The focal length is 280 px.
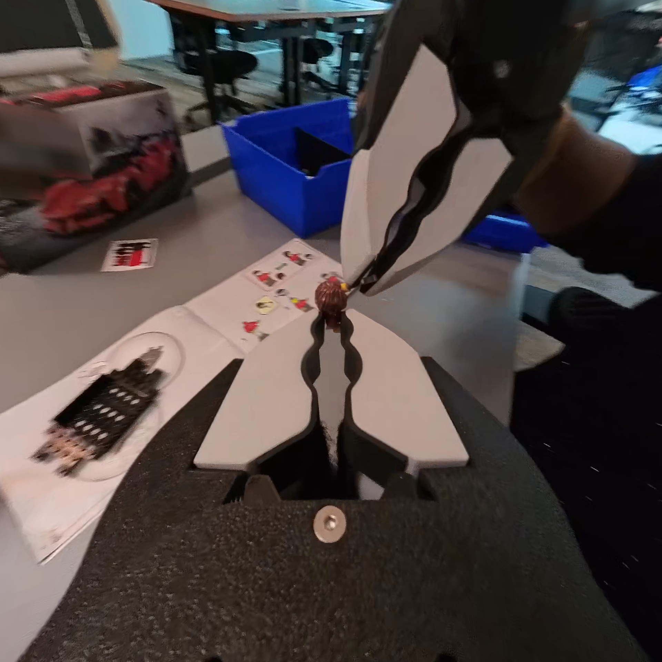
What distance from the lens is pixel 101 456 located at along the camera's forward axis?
0.217 m

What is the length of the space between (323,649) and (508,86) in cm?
17.9

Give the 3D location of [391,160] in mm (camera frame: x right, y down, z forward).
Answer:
(24, -69, 112)

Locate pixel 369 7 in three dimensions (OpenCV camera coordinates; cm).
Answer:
(42.8, -357.8, 306.7)

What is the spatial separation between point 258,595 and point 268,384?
0.164 ft

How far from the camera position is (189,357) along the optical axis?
0.279m

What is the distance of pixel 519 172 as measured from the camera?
13.4 centimetres

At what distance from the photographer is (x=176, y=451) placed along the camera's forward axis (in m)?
0.067

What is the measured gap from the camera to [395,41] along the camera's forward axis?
100 millimetres

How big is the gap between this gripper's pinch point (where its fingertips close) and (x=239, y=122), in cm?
46.0

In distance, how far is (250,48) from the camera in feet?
15.317

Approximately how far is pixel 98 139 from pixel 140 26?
5.483 metres

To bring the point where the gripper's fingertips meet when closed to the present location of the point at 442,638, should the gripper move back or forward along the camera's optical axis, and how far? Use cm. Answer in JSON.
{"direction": "back", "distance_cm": 10.6}

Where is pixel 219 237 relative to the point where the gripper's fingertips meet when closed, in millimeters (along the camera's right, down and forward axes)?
(-164, -128, 263)

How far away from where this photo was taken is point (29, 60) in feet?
1.049

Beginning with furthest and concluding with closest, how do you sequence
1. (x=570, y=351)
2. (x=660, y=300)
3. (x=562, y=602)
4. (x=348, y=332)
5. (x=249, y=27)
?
(x=249, y=27) > (x=570, y=351) > (x=660, y=300) > (x=348, y=332) > (x=562, y=602)

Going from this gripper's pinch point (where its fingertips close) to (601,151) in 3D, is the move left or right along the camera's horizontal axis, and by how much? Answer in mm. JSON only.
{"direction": "right", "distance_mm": 199}

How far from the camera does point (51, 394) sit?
9.57 inches

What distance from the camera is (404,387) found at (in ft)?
0.274

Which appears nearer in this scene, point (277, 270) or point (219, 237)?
point (277, 270)

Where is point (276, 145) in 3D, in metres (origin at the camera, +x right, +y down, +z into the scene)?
(-0.098, -0.332, 0.497)

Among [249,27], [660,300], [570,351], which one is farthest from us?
[249,27]

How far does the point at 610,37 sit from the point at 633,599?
281.1cm

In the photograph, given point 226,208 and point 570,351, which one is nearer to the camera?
point 570,351

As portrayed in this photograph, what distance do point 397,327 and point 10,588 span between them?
1.167ft

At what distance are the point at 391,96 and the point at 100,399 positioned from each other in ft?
0.997

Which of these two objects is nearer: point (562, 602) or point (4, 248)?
point (562, 602)
